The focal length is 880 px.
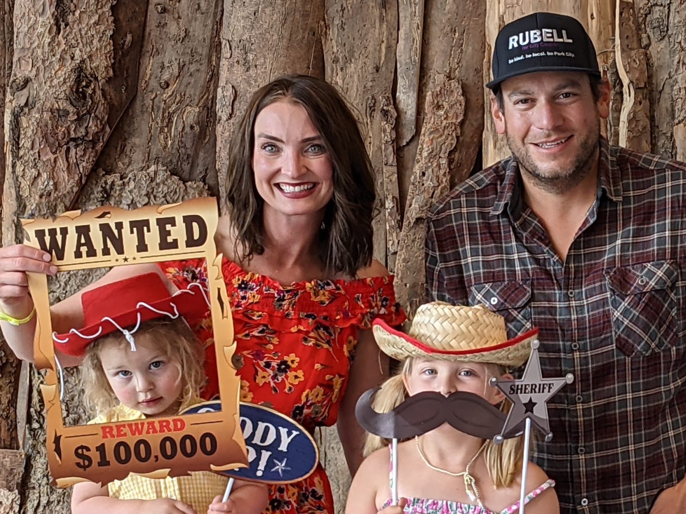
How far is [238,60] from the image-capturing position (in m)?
3.24

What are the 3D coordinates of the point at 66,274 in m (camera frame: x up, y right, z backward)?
(-0.06, -0.99, -3.20)

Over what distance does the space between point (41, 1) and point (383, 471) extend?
2.07 meters

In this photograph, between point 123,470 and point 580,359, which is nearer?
point 123,470

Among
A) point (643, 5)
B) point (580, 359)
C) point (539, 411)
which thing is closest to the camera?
point (539, 411)

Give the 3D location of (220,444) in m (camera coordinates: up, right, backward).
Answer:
(-0.39, -0.25, -1.83)

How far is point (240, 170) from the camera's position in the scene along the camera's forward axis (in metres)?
2.22

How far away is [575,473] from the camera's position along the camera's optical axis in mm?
2245

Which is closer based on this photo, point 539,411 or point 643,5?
point 539,411

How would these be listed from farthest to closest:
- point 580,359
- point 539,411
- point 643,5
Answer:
point 643,5 > point 580,359 > point 539,411

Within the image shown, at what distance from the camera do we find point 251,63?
3223 millimetres

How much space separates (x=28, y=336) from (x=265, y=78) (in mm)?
1585

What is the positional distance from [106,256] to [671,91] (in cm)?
198

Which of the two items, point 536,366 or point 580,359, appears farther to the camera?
point 580,359

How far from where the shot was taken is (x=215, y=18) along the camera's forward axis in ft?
11.0

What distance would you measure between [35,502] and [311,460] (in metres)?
1.70

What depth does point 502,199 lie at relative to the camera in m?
2.34

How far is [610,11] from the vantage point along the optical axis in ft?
9.27

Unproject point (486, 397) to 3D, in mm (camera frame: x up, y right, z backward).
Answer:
(-295, 300, -1845)

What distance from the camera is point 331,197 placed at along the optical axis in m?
2.22

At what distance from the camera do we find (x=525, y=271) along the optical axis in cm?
228

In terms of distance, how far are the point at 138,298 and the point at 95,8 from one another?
5.13 feet

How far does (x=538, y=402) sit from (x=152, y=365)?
797 millimetres
